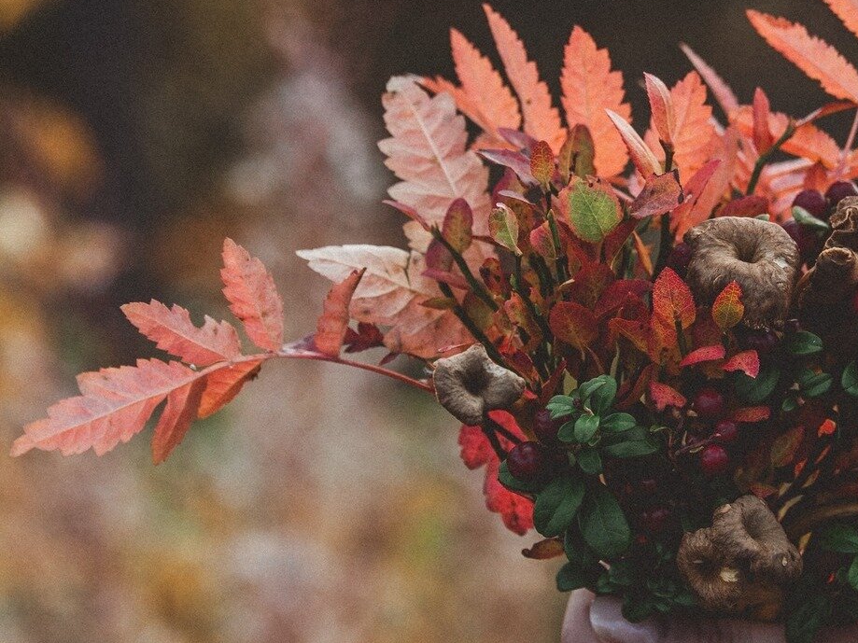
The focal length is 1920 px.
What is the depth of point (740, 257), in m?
0.49
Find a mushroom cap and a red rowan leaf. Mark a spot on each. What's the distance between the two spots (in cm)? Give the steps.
Mushroom cap: pixel (739, 559), depth: about 48.6 cm
Red rowan leaf: pixel (105, 408), depth: about 47.0 cm
Offset in the image plane: about 16.0 cm
Depth offset = 48.6 - 47.0 = 1.6 cm
Total distance = sqrt(offset in the image plane^2 + depth offset^2) = sqrt(16.0^2 + 1.6^2) = 16.1 cm
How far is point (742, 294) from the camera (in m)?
0.47
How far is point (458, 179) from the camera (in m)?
0.50
